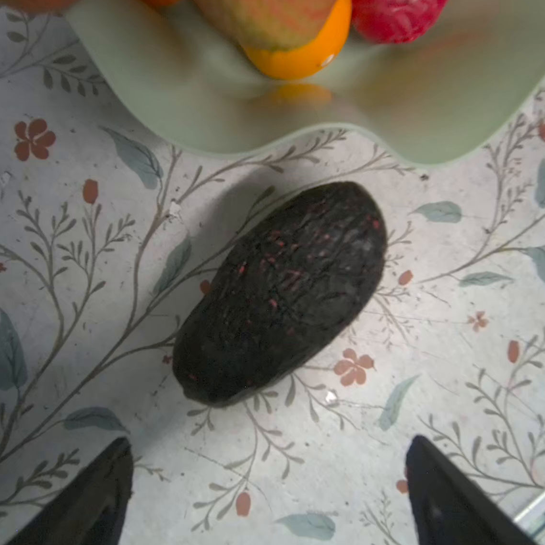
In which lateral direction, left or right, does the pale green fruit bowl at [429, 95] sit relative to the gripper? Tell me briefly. Right!
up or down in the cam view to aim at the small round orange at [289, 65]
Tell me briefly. Move up in the image.
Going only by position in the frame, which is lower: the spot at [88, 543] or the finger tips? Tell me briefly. In the frame, the spot at [88, 543] appears lower than the finger tips.
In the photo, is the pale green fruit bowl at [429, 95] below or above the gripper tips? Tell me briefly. In the photo, the pale green fruit bowl at [429, 95] is above the gripper tips.
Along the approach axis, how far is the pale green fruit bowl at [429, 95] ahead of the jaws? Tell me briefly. 63 mm or so.
